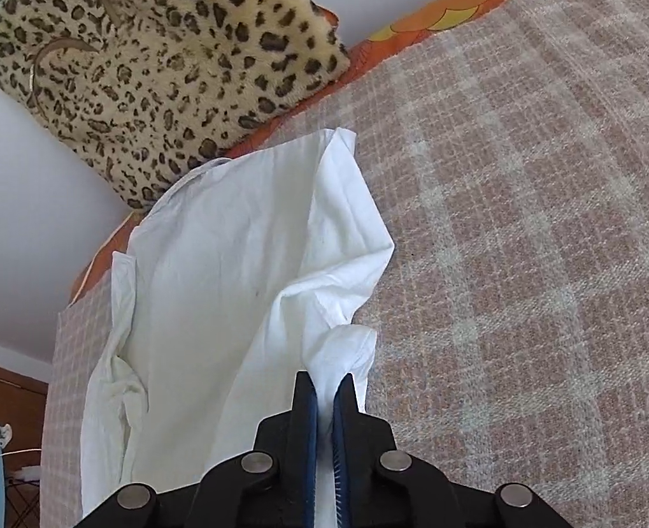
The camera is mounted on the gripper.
distance the surface at (24, 173) to the surface at (199, 516): 723 mm.
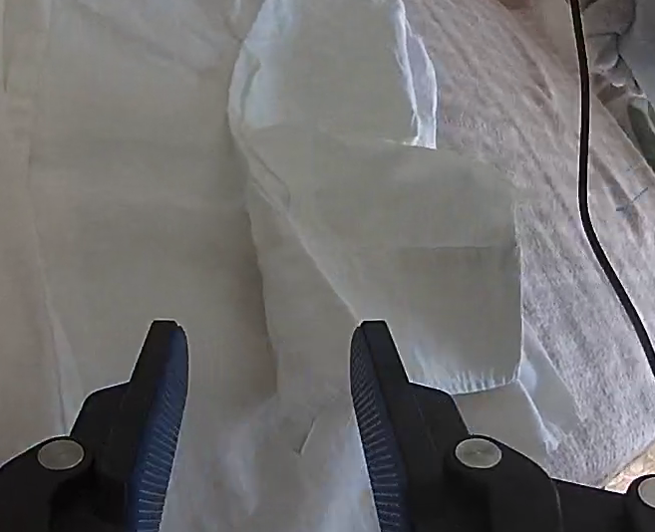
distance the surface at (335, 371) to the surface at (163, 269): 56 mm.
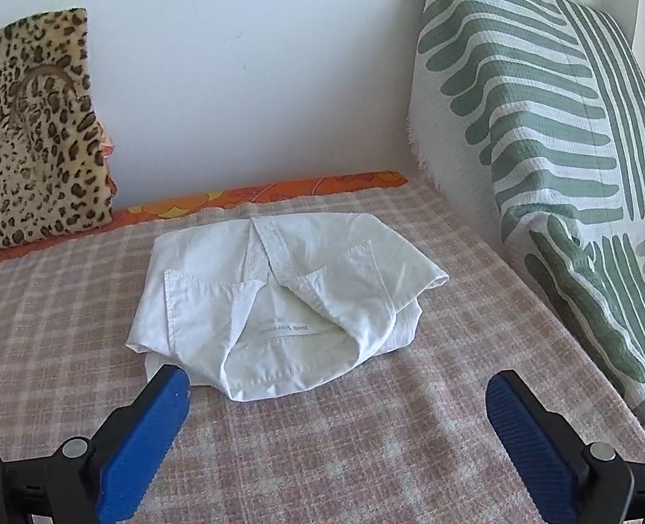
distance the surface at (130, 418) to the surface at (237, 416): 209 mm.
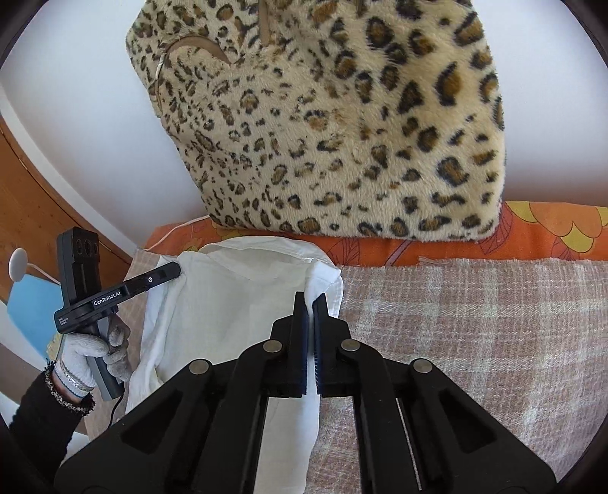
distance the surface at (285, 201) to the surface at (328, 414): 195 mm.
